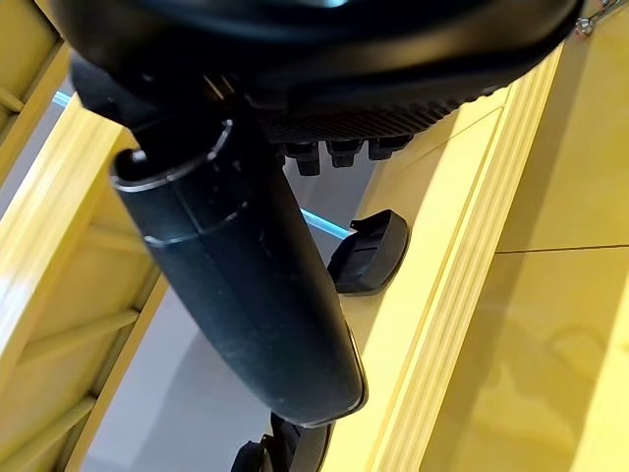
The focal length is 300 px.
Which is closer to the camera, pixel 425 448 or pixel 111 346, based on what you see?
pixel 425 448

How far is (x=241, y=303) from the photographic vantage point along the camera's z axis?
6.3 centimetres

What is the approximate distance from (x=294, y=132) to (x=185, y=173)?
0.103ft

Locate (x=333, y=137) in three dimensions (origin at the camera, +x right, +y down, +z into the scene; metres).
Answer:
(0.005, -0.027, 0.077)

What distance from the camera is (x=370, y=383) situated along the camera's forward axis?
356 mm

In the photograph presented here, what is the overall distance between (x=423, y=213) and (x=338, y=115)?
386mm

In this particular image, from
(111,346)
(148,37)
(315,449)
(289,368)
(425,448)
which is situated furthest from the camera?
(111,346)

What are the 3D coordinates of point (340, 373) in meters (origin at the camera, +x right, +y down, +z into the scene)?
(0.007, 0.035, 0.079)

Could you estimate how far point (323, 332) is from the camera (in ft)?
0.235

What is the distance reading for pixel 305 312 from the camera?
0.068m

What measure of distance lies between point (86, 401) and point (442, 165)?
0.818 meters

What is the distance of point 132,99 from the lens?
51 millimetres

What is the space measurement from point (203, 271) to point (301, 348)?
0.029m

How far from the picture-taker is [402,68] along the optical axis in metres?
0.050

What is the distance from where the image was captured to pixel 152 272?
66.7 cm

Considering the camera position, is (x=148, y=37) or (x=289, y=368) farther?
(x=289, y=368)

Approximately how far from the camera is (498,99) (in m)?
0.361

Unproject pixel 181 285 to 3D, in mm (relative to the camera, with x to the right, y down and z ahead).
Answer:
(-28, 9, 63)

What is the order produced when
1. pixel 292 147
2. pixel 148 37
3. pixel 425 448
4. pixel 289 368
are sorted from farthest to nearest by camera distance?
pixel 425 448
pixel 292 147
pixel 289 368
pixel 148 37

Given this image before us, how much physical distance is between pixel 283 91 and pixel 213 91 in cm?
1.2

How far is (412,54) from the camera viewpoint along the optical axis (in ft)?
0.157

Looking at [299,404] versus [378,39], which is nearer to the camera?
[378,39]

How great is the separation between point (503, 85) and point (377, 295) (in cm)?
39.8
